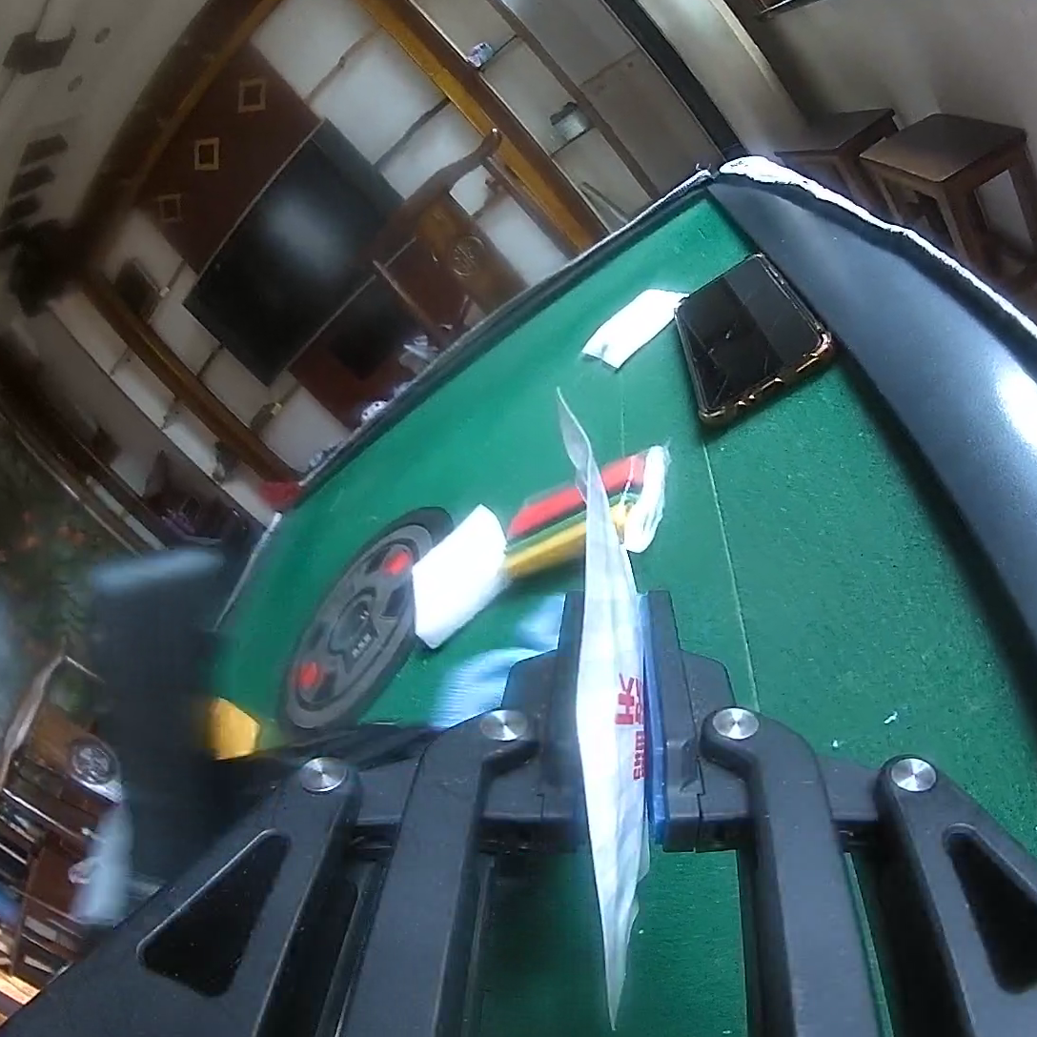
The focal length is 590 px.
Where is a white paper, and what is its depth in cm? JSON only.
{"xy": [631, 329], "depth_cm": 46.3}
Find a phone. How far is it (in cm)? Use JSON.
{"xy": [755, 338], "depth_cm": 32.1}
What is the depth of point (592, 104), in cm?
192.8
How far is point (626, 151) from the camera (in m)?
2.038
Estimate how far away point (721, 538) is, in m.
0.245
